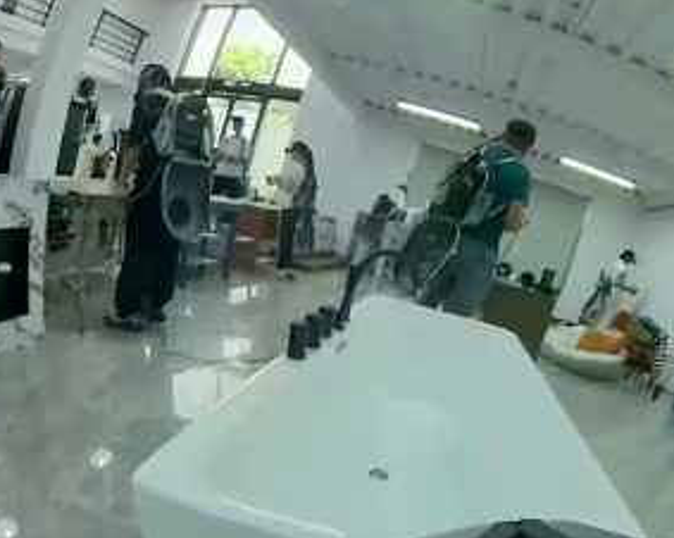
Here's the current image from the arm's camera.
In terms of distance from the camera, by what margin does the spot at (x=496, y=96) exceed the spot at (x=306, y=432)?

3.64 m

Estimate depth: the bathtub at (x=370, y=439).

0.60 m

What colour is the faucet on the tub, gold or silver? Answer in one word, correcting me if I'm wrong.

Black

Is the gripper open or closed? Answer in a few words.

Can't tell from this view

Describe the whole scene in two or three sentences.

A large white tub with a black faucet and black knobs fills the foreground of a bright, high-ceilinged room with a shiny tiled floor. Several people stand around the room, some wearing backpacks, near tables and other furniture. Tall windows at the back show greenery outside.

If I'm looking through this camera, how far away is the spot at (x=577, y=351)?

3.01 m

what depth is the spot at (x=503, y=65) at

3.45 m

